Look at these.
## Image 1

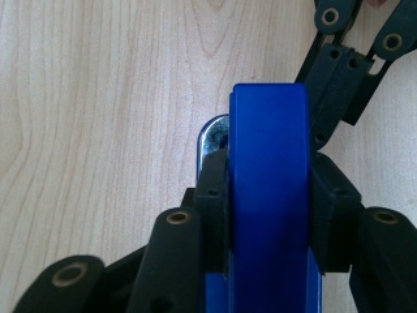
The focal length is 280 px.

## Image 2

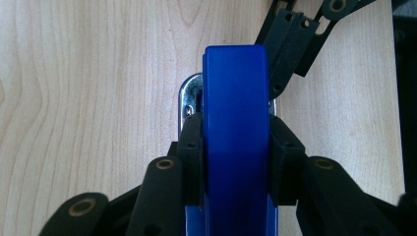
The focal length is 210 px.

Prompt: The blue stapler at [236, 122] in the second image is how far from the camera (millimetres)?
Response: 68

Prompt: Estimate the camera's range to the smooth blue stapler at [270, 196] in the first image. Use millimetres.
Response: 71

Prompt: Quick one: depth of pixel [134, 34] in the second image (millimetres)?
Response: 138

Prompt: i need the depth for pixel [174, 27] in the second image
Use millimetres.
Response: 138

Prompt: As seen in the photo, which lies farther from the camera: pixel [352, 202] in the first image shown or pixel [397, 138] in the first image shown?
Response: pixel [397, 138] in the first image shown

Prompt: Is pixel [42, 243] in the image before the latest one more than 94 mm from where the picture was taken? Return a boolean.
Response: True

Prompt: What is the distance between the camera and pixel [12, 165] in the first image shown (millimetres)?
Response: 148

